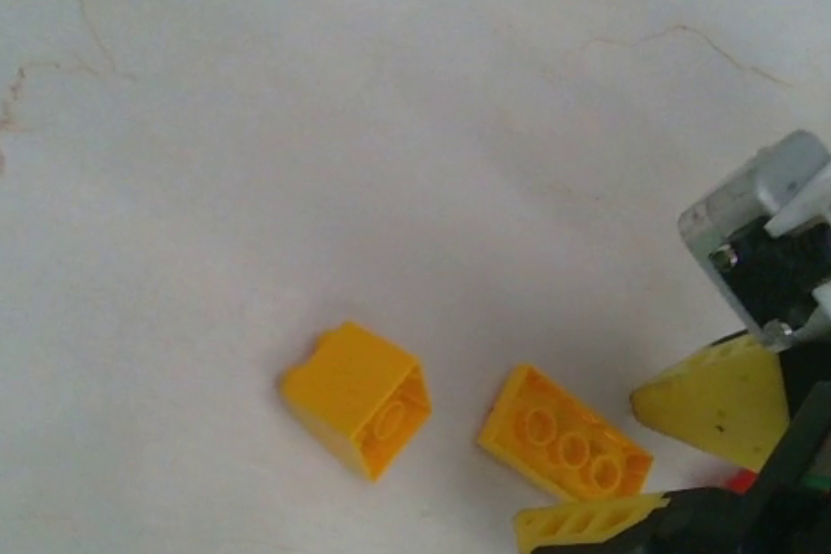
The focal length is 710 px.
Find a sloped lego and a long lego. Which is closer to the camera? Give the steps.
Sloped lego: pixel (355, 396), depth ≈ 20.1 cm
Long lego: pixel (567, 432), depth ≈ 25.1 cm
Depths: 20.1 < 25.1
Closer: sloped lego
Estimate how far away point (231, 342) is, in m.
0.215
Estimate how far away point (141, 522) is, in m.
0.198
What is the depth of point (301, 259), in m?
0.228
